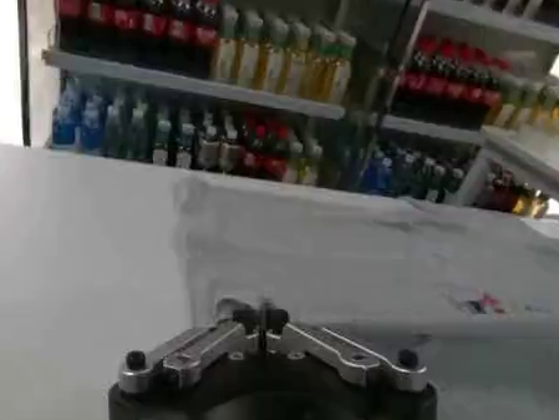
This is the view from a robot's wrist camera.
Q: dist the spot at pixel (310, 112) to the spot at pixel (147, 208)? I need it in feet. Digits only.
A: 3.1
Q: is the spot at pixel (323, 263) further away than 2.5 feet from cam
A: No
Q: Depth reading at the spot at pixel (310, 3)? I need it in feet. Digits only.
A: 4.9
